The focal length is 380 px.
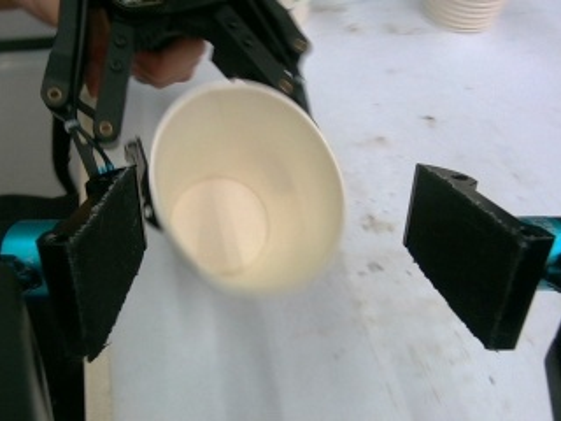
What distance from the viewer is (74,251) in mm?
68

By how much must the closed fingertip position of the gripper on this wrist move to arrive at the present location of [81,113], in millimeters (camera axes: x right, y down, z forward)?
(-82, -47, 39)

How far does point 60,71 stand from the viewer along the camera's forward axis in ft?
0.468

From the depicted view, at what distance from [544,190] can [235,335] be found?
0.790 ft

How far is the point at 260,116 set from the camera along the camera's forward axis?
166 mm

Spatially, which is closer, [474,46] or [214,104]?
[214,104]

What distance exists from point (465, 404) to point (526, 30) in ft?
1.204

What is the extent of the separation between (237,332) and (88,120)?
13.4 centimetres

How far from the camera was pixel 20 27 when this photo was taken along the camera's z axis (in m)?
1.301

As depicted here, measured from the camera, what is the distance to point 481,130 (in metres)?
0.315

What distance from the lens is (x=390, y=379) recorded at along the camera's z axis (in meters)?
0.208

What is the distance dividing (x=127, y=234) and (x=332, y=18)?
0.360 metres

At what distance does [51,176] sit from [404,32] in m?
0.986

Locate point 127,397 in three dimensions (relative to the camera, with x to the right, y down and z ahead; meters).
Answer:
(-0.079, 0.096, 0.188)

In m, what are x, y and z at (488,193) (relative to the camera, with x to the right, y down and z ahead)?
(0.145, -0.012, 0.282)

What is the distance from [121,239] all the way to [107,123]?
78 mm

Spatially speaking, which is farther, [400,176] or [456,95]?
[456,95]

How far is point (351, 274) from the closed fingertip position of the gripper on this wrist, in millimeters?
137

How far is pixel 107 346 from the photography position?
0.657ft

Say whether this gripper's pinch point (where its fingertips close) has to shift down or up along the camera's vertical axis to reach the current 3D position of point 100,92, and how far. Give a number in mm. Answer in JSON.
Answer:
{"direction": "up", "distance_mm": 55}

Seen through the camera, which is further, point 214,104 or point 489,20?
point 489,20

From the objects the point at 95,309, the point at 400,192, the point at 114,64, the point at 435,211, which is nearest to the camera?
the point at 95,309

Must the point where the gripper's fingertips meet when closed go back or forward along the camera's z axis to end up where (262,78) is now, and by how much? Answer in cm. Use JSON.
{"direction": "forward", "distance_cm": 6.5}

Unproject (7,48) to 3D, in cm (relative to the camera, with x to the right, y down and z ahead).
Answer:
(-95.8, -57.1, 124.5)

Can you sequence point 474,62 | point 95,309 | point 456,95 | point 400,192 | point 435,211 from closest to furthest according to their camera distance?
point 95,309
point 435,211
point 400,192
point 456,95
point 474,62

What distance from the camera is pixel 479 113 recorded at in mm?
327

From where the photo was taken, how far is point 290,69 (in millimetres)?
183
